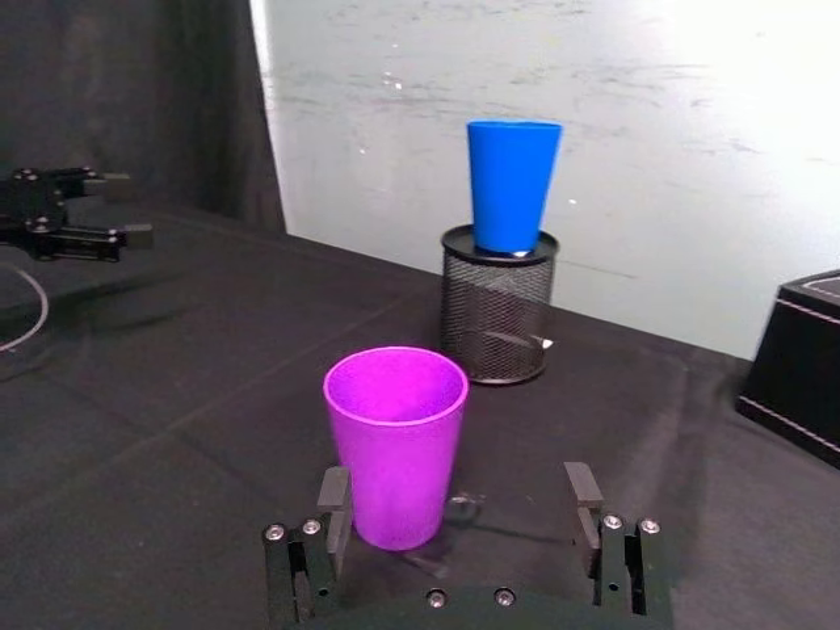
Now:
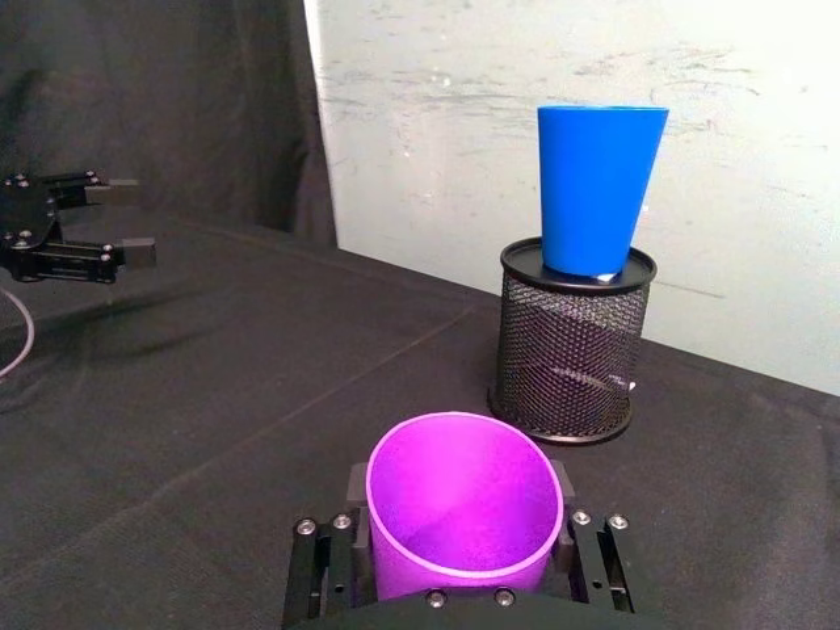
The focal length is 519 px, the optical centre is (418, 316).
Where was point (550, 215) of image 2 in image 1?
[479, 206]
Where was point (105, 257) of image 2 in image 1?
[113, 240]
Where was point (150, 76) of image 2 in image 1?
[115, 73]
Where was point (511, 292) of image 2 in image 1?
[449, 266]
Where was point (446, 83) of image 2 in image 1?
[398, 87]
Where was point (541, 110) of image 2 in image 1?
[469, 125]
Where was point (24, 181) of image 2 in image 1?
[32, 175]
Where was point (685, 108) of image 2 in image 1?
[603, 116]
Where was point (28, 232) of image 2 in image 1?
[44, 219]
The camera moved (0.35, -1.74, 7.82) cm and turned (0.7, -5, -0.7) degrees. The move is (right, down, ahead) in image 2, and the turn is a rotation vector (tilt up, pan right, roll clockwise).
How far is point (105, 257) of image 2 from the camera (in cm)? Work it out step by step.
Same point in image 1: (113, 240)
Lens distortion: small
Corrected for the turn = (113, 240) rotated by (-0.7, 5, 0.7) degrees = (172, 246)
Disparity in x = 172 - 105 = 67 px
Pixels from centre = 172 - 418 = -246 px
Depth = (focal length * move right - pixels from centre * move ahead) / disparity = (519 * 0.35 - (-246) * 7.82) / 67 = (181.65 - (-1923.72)) / 67 = 2105.37 / 67 = 31.4 cm
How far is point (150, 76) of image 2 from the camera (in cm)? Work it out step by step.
Same point in image 1: (115, 73)
Lens distortion: small
Corrected for the turn = (115, 73) rotated by (-0.7, 5, 0.7) degrees = (177, 88)
Disparity in x = 177 - 150 = 27 px
Pixels from centre = 177 - 418 = -241 px
Depth = (focal length * move right - pixels from centre * move ahead) / disparity = (519 * 0.35 - (-241) * 7.82) / 27 = (181.65 - (-1884.62)) / 27 = 2066.27 / 27 = 76.5 cm
